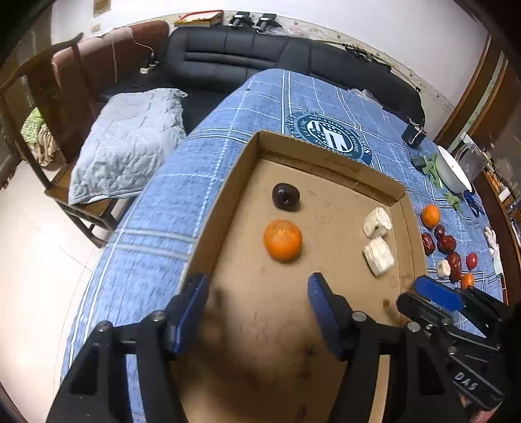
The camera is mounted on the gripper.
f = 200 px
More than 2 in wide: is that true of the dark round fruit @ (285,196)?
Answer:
Nope
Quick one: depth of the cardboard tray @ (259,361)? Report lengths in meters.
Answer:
Roughly 0.114 m
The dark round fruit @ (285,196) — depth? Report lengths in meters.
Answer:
Roughly 0.174 m
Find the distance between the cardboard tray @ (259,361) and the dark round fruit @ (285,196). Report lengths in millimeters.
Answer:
Roughly 135 mm
